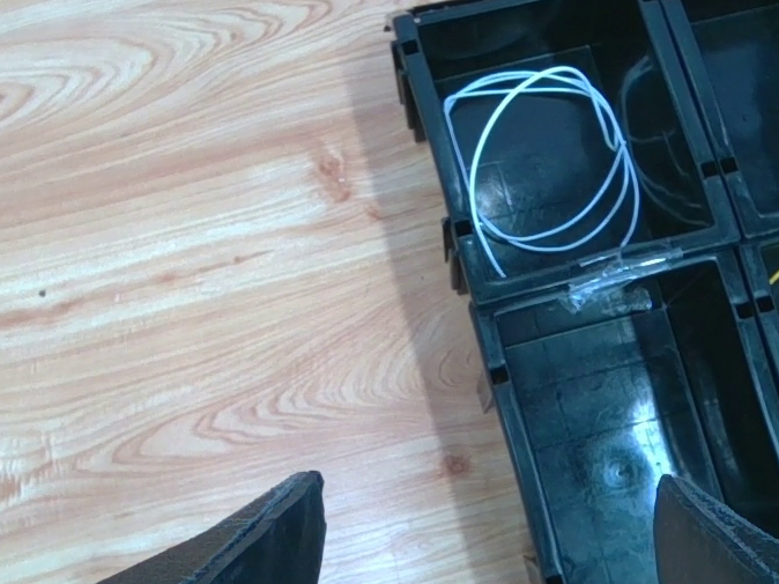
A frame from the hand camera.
Query: Hey, is the black organizer @ <648, 385> within 10 cm of your fingertips right now?
Result: no
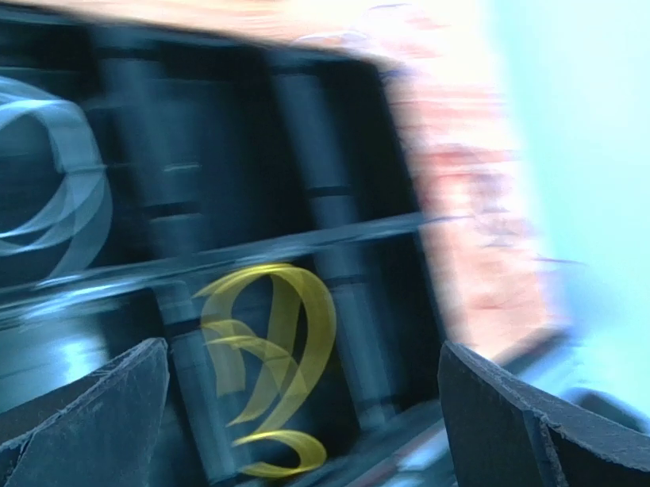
Query: Hey, is the black organizer @ <243, 128> within 50 cm of your fingertips right now?
Result: yes
